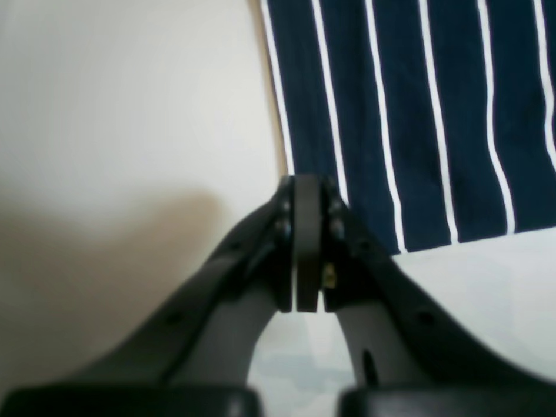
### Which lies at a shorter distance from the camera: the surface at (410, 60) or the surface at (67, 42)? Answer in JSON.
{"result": "surface at (410, 60)"}

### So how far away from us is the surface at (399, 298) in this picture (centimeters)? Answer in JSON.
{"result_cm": 6.5}

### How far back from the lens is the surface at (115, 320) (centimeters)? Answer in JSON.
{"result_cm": 19.9}

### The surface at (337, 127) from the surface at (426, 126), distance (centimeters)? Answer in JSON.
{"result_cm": 4.4}

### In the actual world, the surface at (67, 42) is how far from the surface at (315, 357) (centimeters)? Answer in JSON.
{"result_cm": 22.4}

